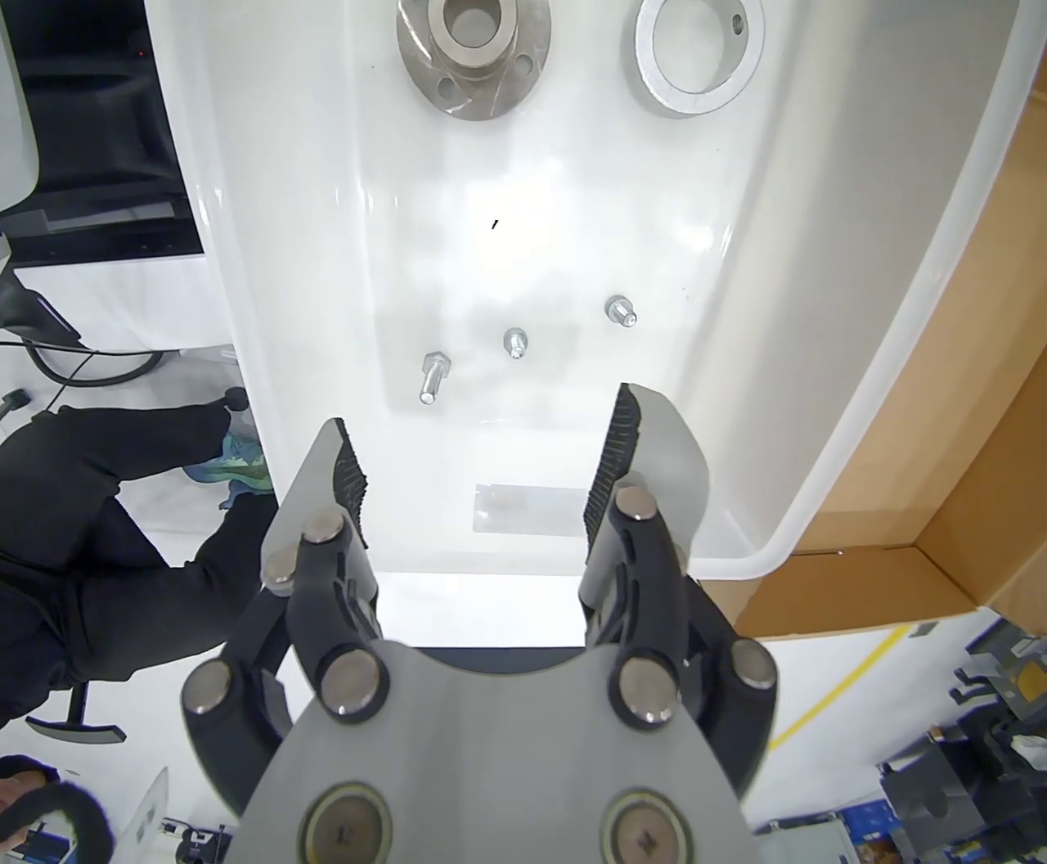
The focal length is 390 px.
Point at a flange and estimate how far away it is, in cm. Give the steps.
Pixel: (425, 66)
Edge pixels: (403, 60), (545, 60)
Size in the image = 545 - 403 = 142 px
Actual size ~ 5.3 cm
Depth = focal length * actual size / size in the image = 390 * 5.3 / 142 = 14.6 cm
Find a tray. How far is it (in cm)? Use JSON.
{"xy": [571, 204], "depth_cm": 17.3}
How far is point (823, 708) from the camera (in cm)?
223.0
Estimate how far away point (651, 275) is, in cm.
18.9
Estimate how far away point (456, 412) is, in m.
0.23
